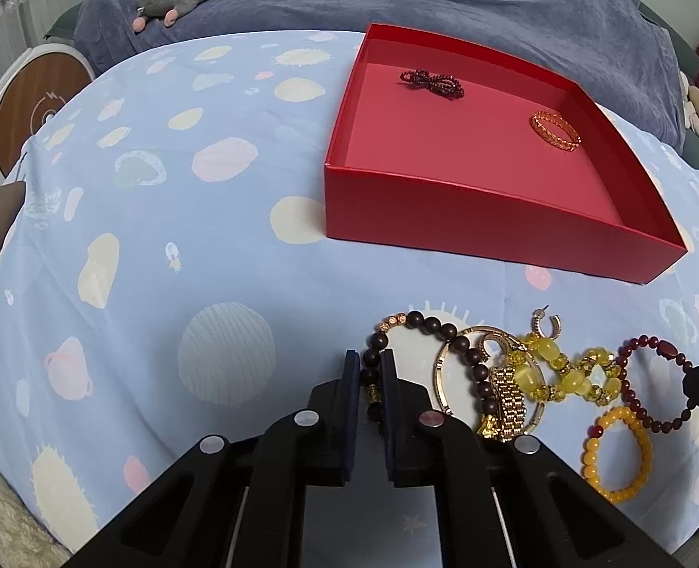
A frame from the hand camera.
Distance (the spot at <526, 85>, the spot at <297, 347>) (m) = 0.346
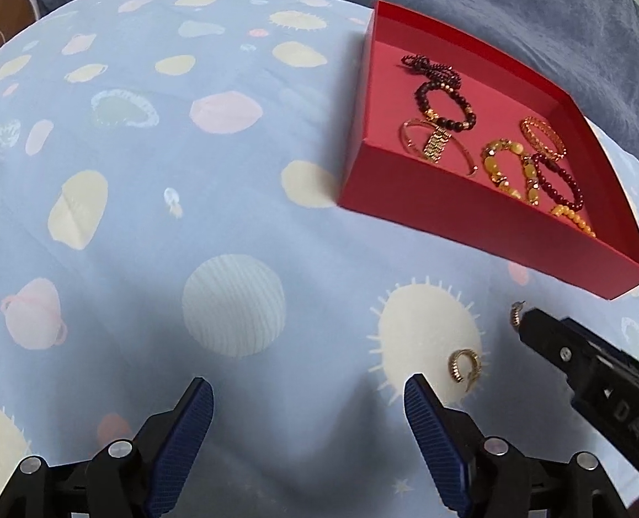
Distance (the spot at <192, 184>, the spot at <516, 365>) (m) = 0.201
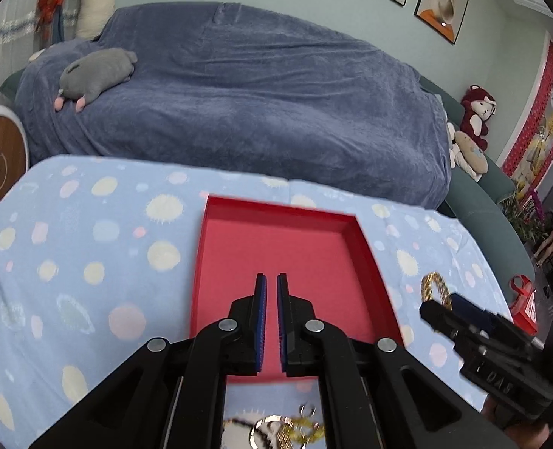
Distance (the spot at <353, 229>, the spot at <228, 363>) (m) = 0.339
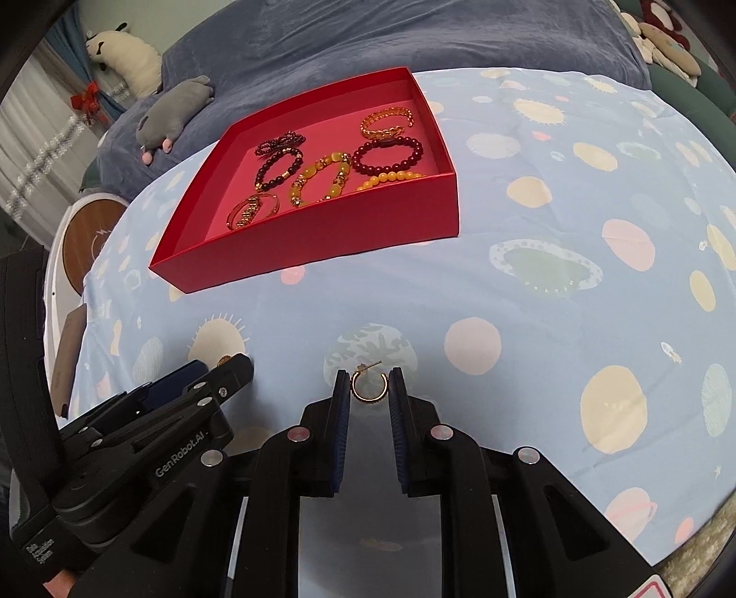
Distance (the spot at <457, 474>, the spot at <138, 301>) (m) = 0.358
